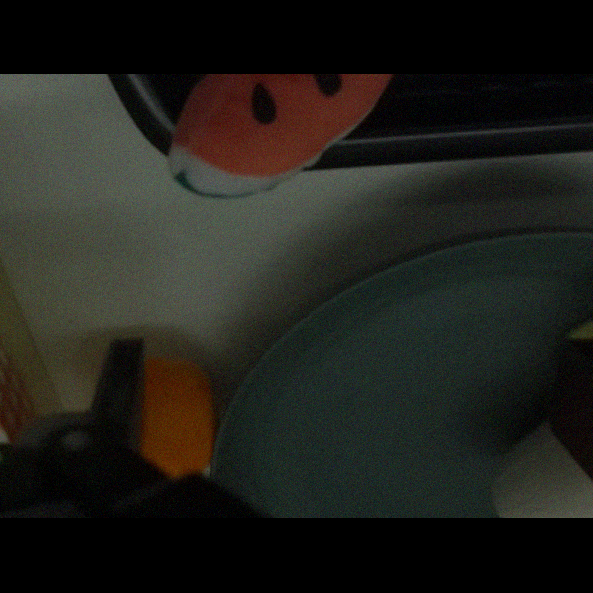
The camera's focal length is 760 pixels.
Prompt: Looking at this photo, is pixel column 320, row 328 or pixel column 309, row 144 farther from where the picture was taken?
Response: pixel column 320, row 328

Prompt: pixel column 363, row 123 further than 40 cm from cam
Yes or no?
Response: No

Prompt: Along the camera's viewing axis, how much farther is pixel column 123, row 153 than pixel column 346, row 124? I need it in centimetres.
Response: 7.6

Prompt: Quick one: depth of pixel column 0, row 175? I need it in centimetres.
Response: 28.2

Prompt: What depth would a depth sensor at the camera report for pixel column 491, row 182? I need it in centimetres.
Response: 30.1

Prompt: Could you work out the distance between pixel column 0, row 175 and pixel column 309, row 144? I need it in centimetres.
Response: 14.4

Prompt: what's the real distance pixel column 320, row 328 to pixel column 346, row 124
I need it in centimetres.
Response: 12.1

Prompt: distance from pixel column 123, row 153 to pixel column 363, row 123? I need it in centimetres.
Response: 9.1

